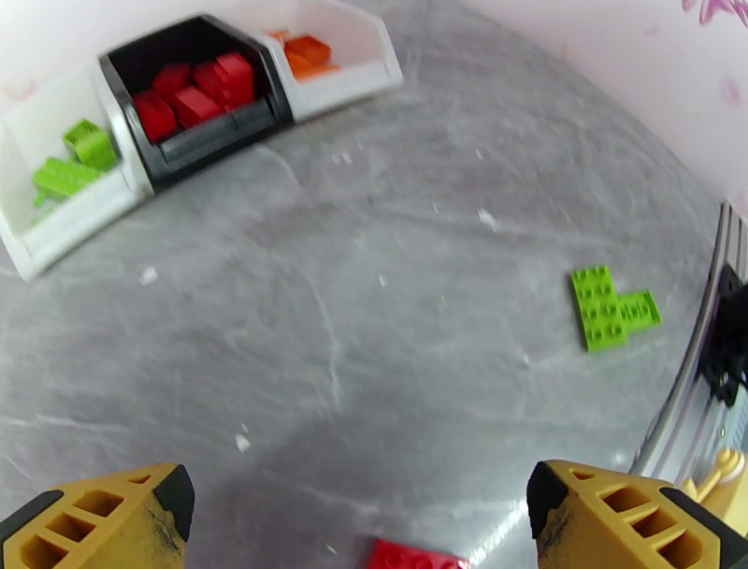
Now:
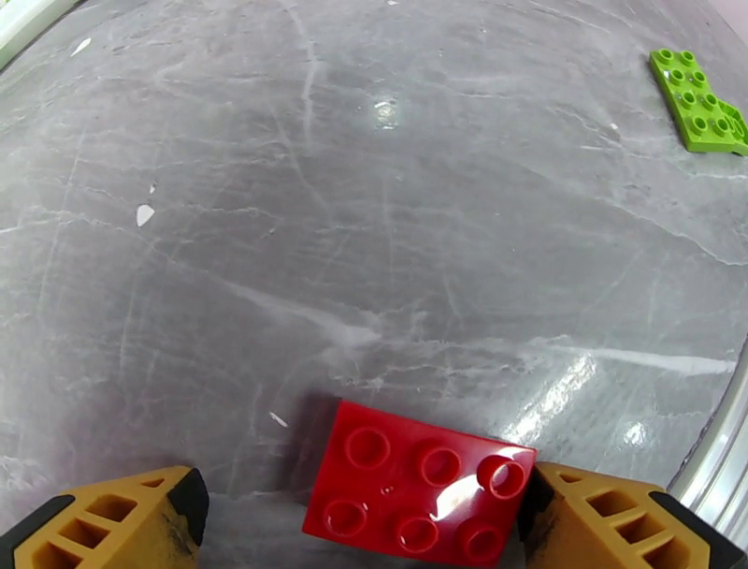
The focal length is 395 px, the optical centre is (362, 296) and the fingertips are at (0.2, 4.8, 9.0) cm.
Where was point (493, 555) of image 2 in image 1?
out of view
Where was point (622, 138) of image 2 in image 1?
[530, 367]
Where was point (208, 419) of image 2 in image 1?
[293, 551]
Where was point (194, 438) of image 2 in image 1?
[286, 560]
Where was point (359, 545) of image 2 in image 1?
out of view
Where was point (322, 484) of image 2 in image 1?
out of view
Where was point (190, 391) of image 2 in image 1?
[282, 538]
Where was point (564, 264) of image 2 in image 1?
[479, 462]
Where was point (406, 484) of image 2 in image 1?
out of view
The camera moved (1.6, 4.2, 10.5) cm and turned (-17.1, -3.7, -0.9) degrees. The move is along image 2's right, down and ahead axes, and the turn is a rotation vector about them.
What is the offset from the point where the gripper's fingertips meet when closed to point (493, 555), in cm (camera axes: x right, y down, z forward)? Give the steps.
Match in image 1: out of view, so can't triangulate
Depth by eye ≈ 7.4 cm
Right of the camera ≈ 3.1 cm
Down from the camera ≈ 6.1 cm
Offset = (right, down, depth) - fingertips = (3.1, 6.1, 7.4) - (0.2, 4.8, 9.0) = (2.9, 1.3, -1.6) cm
Would closing now pinch that exact spot? maybe
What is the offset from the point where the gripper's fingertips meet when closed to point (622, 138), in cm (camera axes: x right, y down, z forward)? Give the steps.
Match in image 1: (530, 367)
Lens distortion: too large to triangulate
Depth by eye ≈ 12.3 cm
Right of the camera ≈ 10.7 cm
Down from the camera ≈ -6.5 cm
Offset = (right, down, depth) - fingertips = (10.7, -6.5, 12.3) - (0.2, 4.8, 9.0) = (10.5, -11.3, 3.3) cm
Would closing now pinch that exact spot? no
